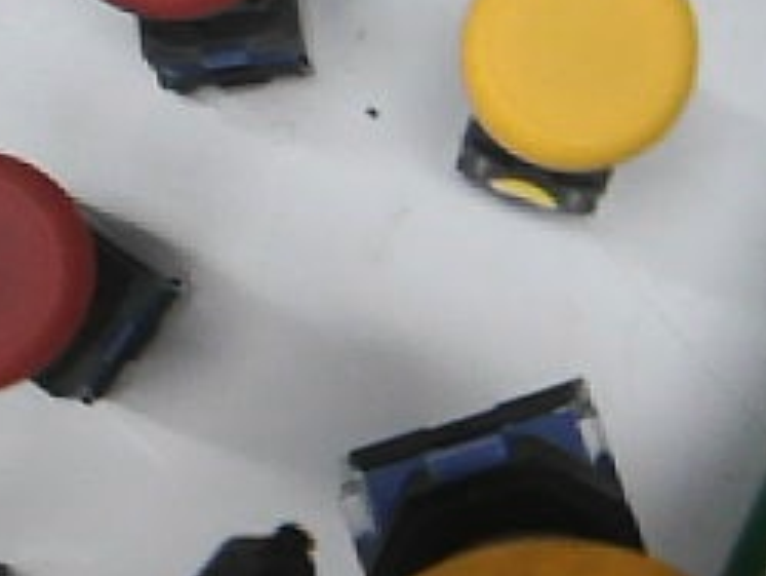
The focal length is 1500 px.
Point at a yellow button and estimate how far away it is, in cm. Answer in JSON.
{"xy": [579, 44], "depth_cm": 23.8}
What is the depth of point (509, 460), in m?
0.163
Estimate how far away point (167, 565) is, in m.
0.305
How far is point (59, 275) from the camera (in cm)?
23.2
